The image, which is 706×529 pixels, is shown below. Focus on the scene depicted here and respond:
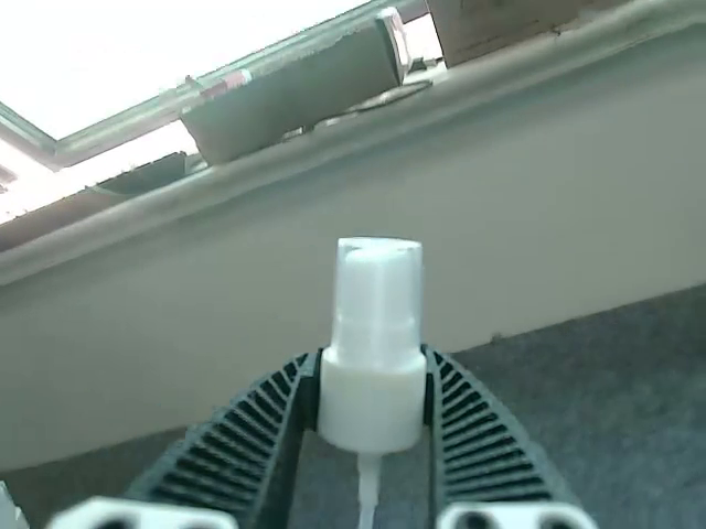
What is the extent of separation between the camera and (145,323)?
52.2cm

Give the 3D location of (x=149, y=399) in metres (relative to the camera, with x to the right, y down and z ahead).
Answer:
(-0.248, 0.155, 0.573)

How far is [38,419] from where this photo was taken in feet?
1.975

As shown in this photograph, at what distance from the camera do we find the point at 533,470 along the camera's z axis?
8.6 centimetres

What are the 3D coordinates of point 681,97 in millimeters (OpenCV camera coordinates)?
(246, -130, 387)

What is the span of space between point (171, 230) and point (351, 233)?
17.1 cm

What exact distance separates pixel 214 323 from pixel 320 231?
15.7 centimetres

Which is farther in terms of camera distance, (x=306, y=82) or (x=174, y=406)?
(x=174, y=406)

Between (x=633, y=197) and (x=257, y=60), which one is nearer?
(x=633, y=197)

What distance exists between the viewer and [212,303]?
0.507 metres

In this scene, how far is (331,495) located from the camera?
413mm

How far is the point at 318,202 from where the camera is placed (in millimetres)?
449

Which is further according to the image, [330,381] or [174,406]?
[174,406]

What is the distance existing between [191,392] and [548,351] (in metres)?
0.386

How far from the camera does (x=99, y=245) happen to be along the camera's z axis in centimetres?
48.0

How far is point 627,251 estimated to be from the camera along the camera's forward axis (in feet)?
1.448

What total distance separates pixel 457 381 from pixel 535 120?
34.2 cm
